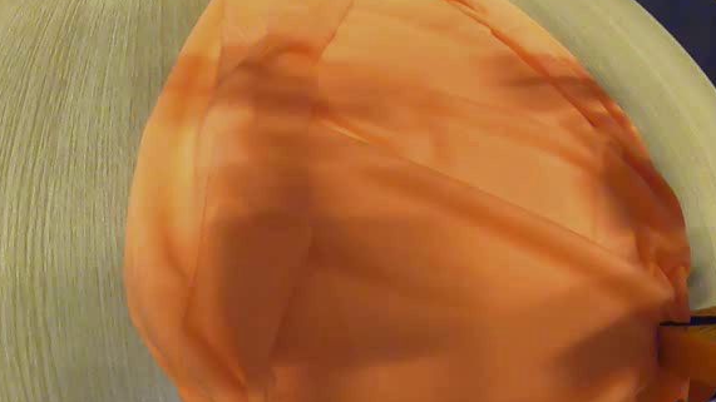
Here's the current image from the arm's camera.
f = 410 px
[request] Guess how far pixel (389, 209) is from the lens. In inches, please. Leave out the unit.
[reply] 7.5
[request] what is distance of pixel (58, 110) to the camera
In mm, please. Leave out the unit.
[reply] 178
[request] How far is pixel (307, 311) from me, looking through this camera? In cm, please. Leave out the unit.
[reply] 16.0
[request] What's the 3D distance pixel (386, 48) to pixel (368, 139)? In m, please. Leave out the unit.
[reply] 0.088
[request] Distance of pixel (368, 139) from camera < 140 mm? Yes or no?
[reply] no
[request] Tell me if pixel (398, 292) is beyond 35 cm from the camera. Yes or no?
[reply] no
